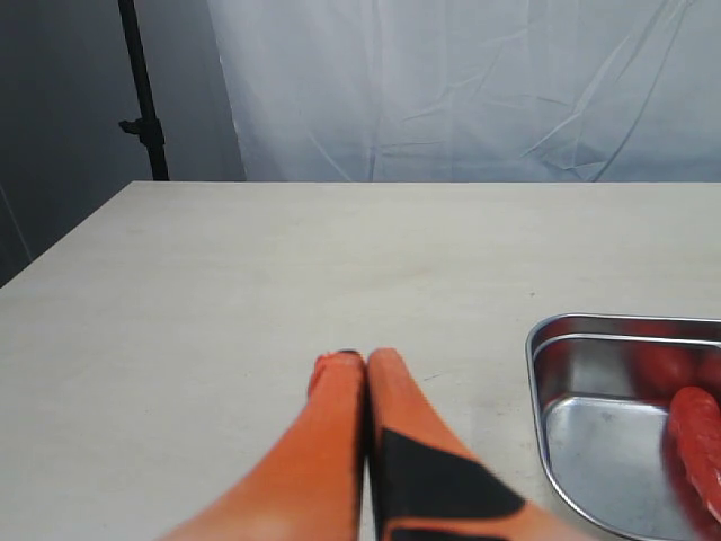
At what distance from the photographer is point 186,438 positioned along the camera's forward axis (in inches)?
14.32

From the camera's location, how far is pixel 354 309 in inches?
18.61

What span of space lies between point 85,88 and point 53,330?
49.0 cm

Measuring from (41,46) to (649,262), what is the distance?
2.742 feet

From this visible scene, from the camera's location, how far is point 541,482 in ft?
1.060

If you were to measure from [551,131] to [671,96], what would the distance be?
136 millimetres

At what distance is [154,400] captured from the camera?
1.295ft

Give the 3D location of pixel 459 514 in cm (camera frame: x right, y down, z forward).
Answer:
(1.1, 3.0, 6.2)

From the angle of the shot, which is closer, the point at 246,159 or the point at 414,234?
the point at 414,234

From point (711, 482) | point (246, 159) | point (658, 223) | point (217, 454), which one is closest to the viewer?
point (711, 482)

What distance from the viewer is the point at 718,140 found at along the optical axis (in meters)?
0.674

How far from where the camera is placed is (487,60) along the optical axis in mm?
669

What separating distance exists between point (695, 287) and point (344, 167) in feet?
1.484

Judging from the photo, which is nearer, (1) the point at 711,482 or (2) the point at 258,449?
(1) the point at 711,482

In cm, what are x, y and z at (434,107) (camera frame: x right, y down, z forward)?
(9.6, -17.6, 70.8)

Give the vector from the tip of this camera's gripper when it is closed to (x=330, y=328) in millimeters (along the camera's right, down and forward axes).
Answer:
(-25, 36, 333)

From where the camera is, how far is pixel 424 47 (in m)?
0.673

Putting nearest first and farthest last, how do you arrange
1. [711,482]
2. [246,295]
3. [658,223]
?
[711,482], [246,295], [658,223]

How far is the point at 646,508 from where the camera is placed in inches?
12.13

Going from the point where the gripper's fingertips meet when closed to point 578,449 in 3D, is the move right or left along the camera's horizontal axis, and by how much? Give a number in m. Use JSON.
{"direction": "right", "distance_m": 0.133}

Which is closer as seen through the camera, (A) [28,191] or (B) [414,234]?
(B) [414,234]

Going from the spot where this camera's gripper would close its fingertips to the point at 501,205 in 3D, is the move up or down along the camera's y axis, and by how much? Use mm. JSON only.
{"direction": "up", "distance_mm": 76}

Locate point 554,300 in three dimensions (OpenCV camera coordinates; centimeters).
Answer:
(16.4, 4.6, 46.7)

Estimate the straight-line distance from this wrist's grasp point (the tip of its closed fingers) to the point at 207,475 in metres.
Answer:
0.262

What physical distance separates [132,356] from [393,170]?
439 mm

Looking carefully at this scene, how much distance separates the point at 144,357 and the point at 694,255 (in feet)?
1.594

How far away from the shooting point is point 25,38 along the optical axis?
0.803m
